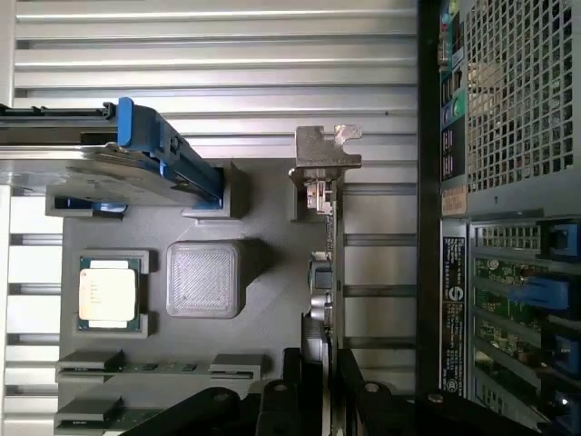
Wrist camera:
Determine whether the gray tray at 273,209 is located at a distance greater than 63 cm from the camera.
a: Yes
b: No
b
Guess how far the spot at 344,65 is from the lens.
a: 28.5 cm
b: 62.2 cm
a
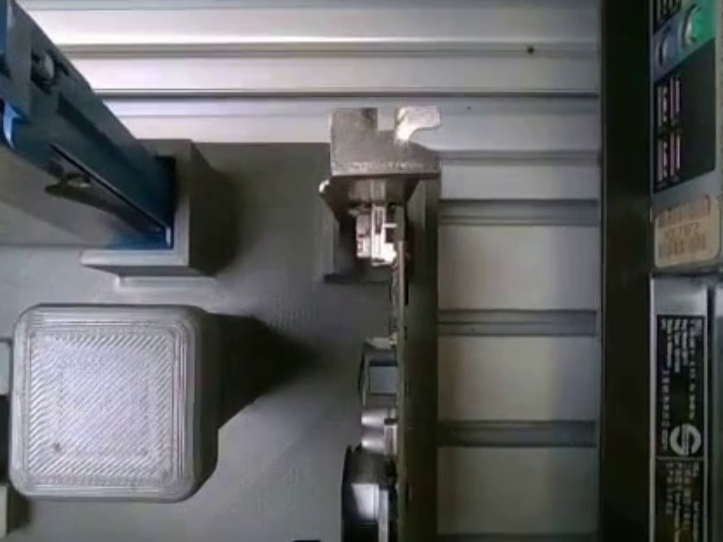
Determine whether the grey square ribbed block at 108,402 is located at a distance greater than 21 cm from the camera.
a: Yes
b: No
b
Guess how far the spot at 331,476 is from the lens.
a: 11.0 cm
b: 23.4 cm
b
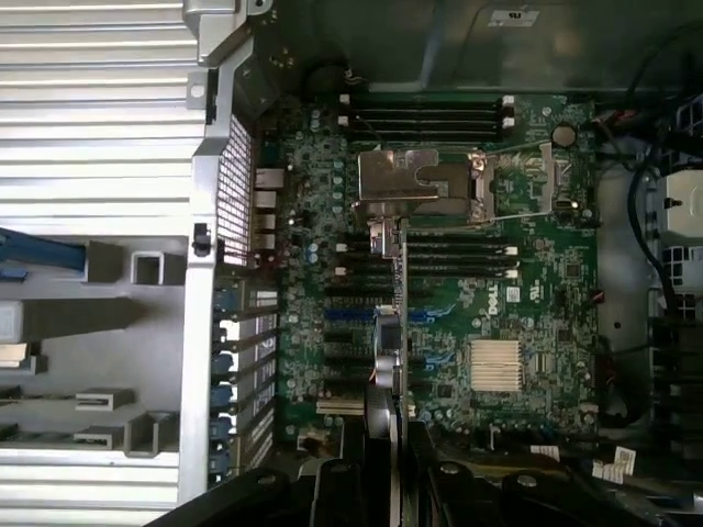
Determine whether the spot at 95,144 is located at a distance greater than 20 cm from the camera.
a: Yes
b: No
a
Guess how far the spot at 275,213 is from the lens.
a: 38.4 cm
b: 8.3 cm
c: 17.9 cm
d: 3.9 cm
a
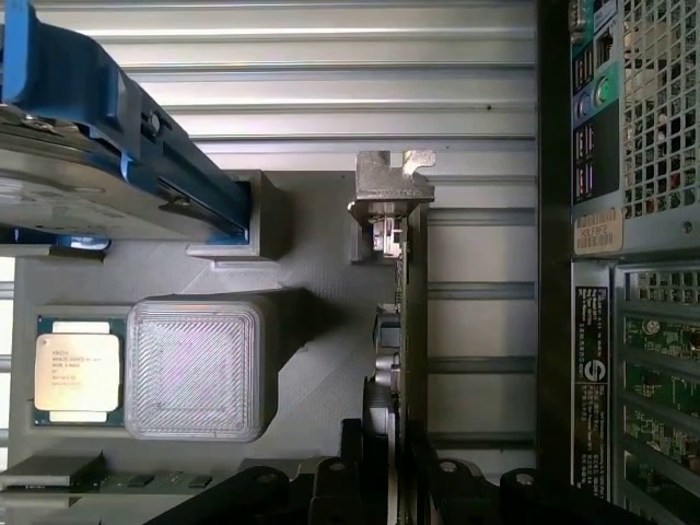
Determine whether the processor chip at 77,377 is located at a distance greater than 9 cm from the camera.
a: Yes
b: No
a
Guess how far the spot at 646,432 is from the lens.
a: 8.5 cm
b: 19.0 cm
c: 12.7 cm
b
